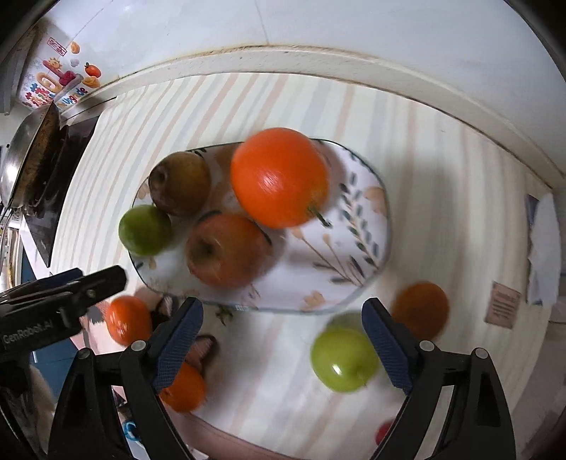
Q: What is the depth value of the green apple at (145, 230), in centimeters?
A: Estimated at 17.5 centimeters.
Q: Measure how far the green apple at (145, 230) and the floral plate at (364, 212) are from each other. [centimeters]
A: It's about 19.9 centimeters.
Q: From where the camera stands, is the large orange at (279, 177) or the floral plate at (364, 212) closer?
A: The large orange is the nearer one.
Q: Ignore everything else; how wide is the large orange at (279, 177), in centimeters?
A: 6.7 centimeters wide.
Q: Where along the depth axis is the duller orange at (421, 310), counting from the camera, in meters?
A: Its depth is about 0.131 meters.
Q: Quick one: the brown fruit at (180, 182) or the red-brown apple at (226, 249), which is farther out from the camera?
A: Looks like the brown fruit.
